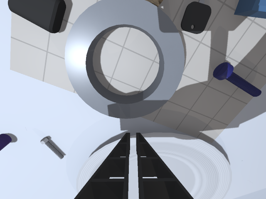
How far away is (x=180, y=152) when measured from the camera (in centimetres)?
19.0

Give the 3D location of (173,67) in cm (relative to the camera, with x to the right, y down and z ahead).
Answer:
(3.9, -3.1, 12.3)

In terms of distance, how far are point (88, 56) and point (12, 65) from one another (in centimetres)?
9.5

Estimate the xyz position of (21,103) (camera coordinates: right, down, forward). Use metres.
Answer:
(-0.145, 0.005, 0.164)

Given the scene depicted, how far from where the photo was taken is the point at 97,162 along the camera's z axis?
0.632 ft

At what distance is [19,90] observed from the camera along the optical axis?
0.16 m

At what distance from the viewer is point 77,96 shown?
6.32 inches

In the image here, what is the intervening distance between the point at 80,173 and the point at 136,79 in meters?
0.17

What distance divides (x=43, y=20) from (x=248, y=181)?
39.2 cm

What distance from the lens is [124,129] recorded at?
0.18m

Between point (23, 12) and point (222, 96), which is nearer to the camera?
point (23, 12)

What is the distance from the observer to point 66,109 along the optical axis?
169 mm

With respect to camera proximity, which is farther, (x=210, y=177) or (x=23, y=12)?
(x=210, y=177)

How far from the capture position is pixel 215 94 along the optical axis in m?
0.16

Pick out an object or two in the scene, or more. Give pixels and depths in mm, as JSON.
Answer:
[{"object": "plate", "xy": [180, 157], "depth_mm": 200}, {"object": "bolt", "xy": [51, 146], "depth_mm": 188}, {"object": "key", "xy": [195, 17], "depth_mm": 123}, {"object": "plug", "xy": [40, 12], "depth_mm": 108}]

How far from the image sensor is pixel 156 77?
151 millimetres

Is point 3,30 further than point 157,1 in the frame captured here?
Yes

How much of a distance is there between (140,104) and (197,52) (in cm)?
8.6
